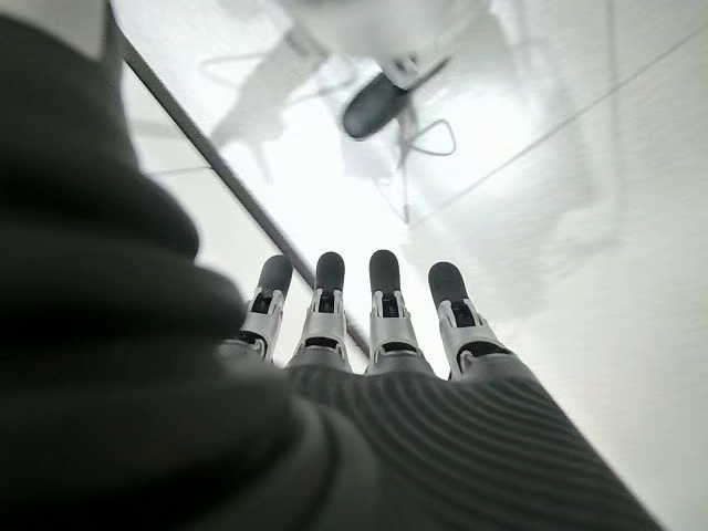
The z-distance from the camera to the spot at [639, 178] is 45.0 cm.
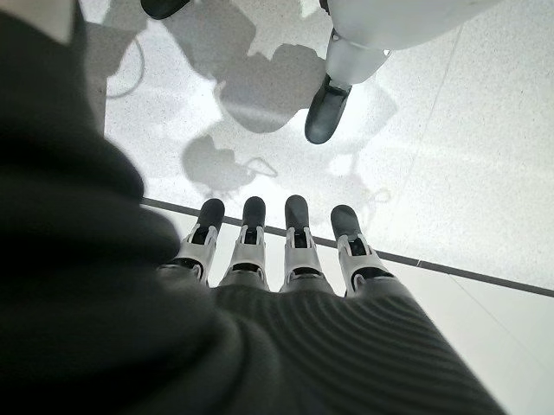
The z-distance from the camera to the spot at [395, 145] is 53.2 cm.
